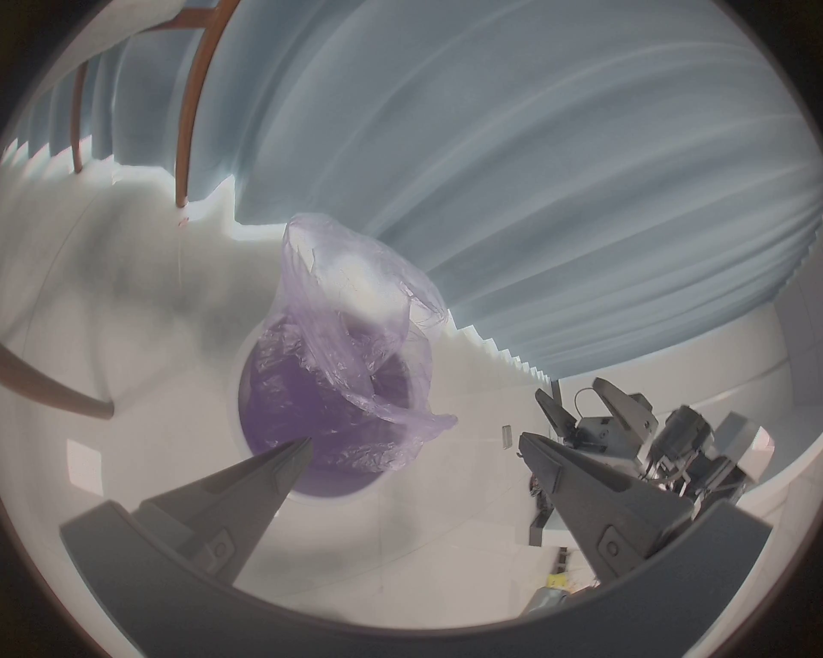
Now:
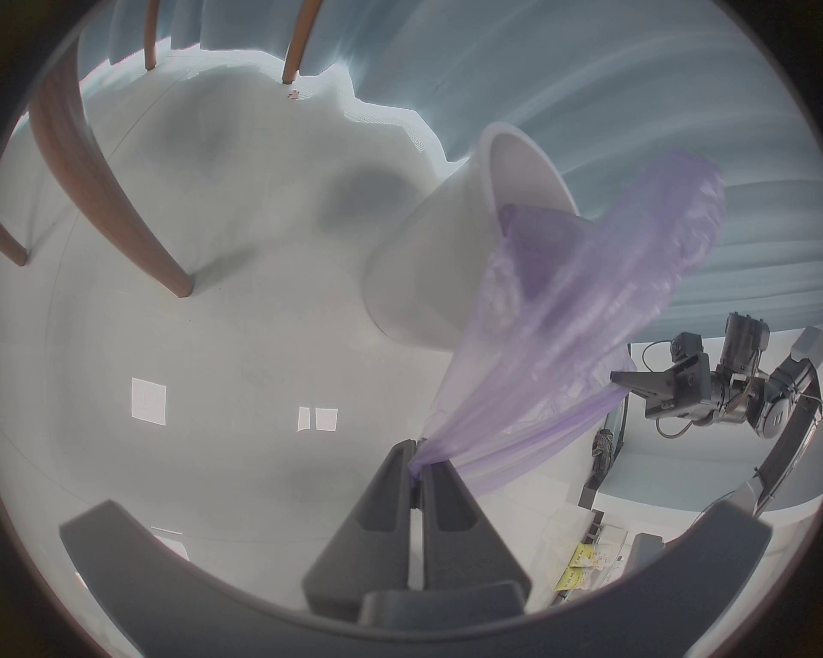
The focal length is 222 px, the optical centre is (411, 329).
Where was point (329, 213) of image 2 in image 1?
[213, 338]
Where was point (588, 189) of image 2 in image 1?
[465, 272]
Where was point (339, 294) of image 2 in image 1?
[223, 408]
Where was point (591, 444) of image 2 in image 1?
[528, 486]
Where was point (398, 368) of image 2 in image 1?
hidden
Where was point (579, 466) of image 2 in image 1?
[521, 508]
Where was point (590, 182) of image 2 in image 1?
[466, 265]
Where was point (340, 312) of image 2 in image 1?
[224, 424]
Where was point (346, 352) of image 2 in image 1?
[231, 455]
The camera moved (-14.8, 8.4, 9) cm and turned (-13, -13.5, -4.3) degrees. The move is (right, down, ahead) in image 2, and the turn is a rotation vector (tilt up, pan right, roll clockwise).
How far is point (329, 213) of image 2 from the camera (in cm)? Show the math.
Same point in image 1: (213, 338)
Lens distortion: too large to triangulate
Depth by eye ≈ 29.4 cm
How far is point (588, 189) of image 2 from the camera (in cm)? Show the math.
Same point in image 1: (465, 272)
Lens distortion: too large to triangulate
Depth by eye ≈ 39.9 cm
